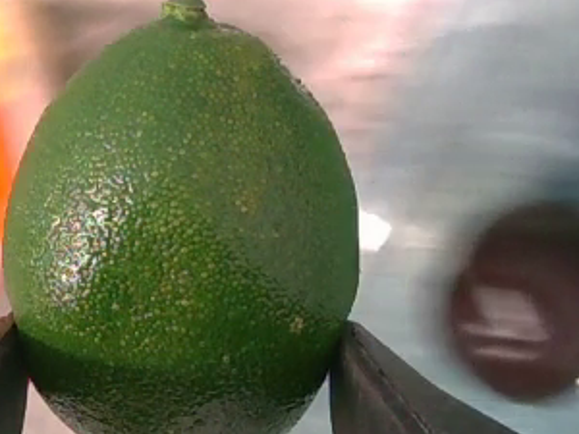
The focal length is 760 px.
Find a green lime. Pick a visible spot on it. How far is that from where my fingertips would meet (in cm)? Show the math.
Where the fingertips would meet: pixel (176, 335), depth ≈ 14.9 cm
Green lime: pixel (180, 226), depth ≈ 11.5 cm
Forward = object depth - fingertip depth = 11.5 - 14.9 = -3.4 cm
Right of the fingertips ≈ 0.2 cm
Down from the fingertips ≈ -2.1 cm
Distance = √(forward² + right² + down²) = √((-3.4)² + 0.2² + (-2.1)²) = 4.0 cm
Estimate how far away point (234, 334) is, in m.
0.119
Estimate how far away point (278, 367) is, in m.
0.124
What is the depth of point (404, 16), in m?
0.276
